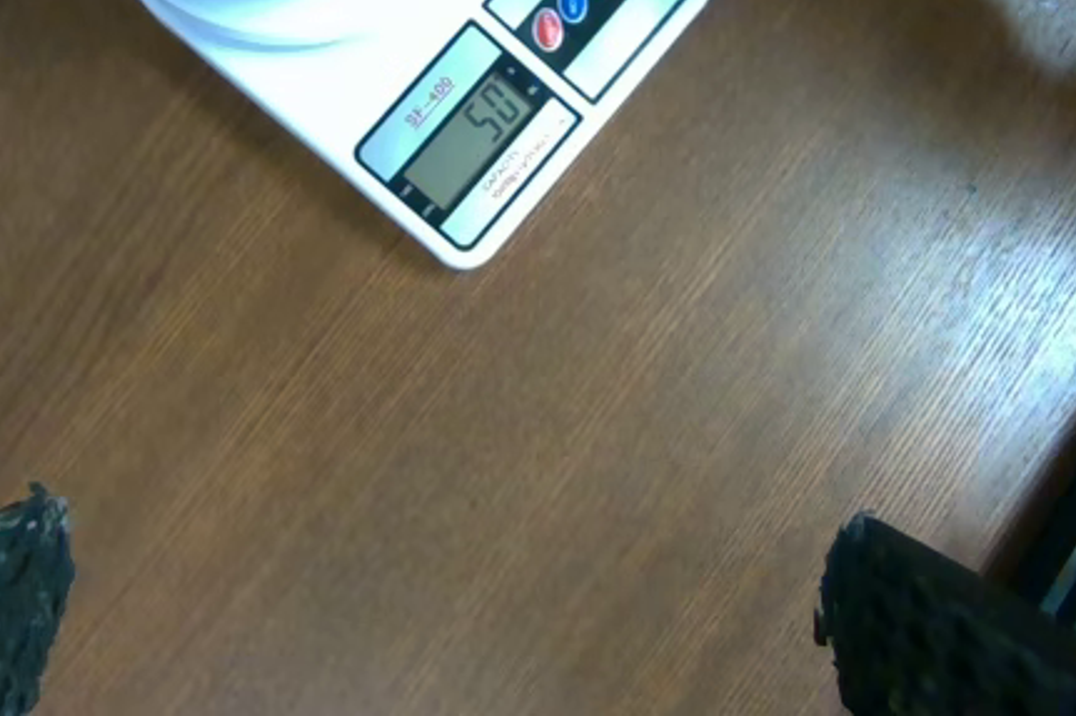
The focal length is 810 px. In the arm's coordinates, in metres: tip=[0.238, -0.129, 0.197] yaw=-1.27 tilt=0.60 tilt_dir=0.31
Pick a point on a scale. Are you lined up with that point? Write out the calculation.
Scale: pixel (445, 66)
Spot straight below the gripper: (461, 438)
Gap right in the image ~ -0.006 m
Gap up in the image ~ 0.135 m
Image right, in the arm's axes = (cos(yaw), sin(yaw)) = (cos(-1.27), sin(-1.27)) = (0.296, -0.955)
Image up, in the arm's axes = (-sin(yaw), cos(yaw)) = (0.955, 0.296)
Move = gap right * image right + gap up * image up = -0.006 * (0.296, -0.955) + 0.135 * (0.955, 0.296) = (0.127, 0.046) m
New position = tip + move = (0.238, -0.129) + (0.127, 0.046) = (0.365, -0.083) m
Distance to move = sqrt(0.127**2 + 0.046**2) = 0.135 m
Lined up (within 0.02 m)? 0.135 >= 0.02, so no
